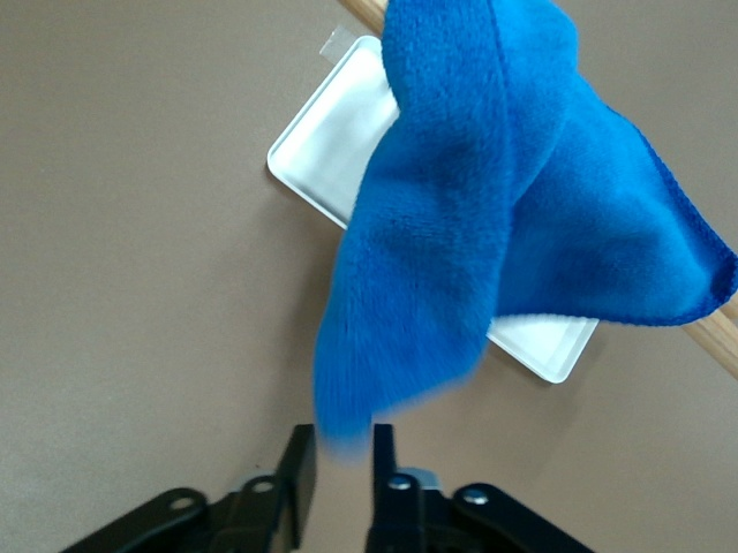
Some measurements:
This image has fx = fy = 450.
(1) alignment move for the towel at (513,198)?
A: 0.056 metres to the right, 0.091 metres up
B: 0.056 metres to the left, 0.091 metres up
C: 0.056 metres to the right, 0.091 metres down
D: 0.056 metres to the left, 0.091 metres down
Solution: A: 0.056 metres to the right, 0.091 metres up
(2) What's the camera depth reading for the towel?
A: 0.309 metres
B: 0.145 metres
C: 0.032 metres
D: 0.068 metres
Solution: B: 0.145 metres
